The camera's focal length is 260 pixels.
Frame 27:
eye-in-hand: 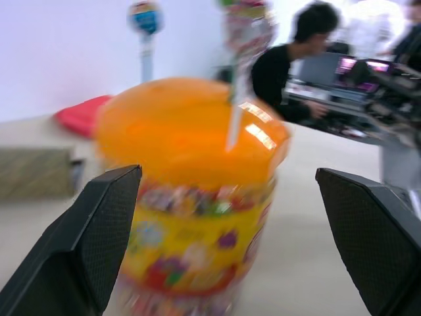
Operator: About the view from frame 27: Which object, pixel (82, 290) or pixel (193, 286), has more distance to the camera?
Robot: That's pixel (193, 286).
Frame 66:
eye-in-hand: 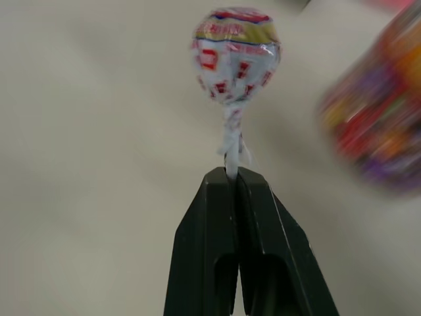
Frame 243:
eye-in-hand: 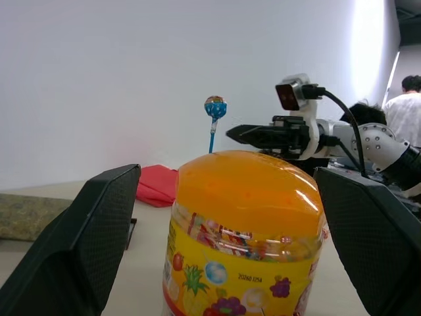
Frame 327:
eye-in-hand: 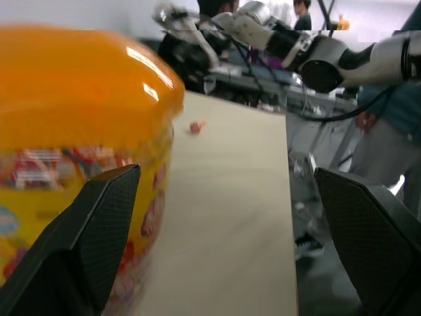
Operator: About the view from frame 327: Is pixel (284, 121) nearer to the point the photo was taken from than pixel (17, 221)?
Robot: No
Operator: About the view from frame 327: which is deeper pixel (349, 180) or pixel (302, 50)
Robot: Pixel (302, 50) is the farther one.
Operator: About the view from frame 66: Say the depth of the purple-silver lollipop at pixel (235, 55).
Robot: 9 centimeters, roughly.
